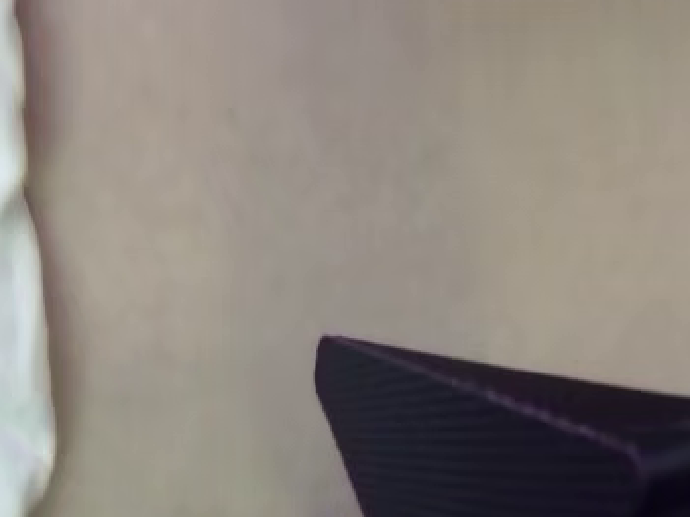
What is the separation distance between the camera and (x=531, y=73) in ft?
0.722

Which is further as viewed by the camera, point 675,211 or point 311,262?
point 675,211

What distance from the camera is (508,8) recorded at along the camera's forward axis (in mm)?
209

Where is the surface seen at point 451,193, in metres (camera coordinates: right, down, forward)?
(0.036, -0.021, 0.225)

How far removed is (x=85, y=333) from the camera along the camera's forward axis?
20.2 centimetres

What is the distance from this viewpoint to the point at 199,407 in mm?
224

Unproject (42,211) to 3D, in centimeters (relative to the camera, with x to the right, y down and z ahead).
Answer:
(-8.9, -1.3, 18.4)

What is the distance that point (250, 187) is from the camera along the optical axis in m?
0.202

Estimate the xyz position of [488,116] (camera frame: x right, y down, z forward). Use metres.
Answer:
(0.049, -0.045, 0.220)

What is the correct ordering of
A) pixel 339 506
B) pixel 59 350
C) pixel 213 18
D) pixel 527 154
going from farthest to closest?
pixel 339 506
pixel 527 154
pixel 59 350
pixel 213 18

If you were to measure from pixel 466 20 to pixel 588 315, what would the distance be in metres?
0.129

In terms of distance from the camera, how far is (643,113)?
242 mm

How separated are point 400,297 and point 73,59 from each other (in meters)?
0.131

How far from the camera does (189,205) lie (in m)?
0.198

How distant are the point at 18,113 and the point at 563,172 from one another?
7.28 inches

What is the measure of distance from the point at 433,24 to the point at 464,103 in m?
0.028

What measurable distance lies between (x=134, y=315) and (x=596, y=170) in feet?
0.569

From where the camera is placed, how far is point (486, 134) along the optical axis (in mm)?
222

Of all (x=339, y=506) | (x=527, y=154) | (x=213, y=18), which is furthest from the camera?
(x=339, y=506)

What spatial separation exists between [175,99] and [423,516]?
5.54 inches

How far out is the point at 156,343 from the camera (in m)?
0.211

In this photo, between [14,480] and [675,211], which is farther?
[675,211]
